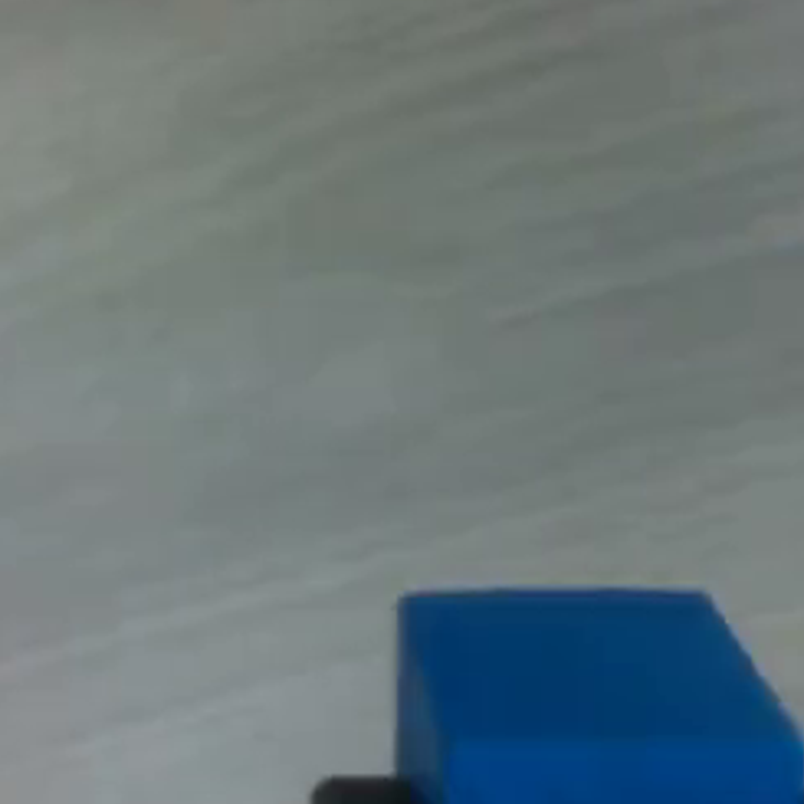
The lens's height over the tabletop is 32 cm.
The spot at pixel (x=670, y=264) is 0 cm above the tabletop.
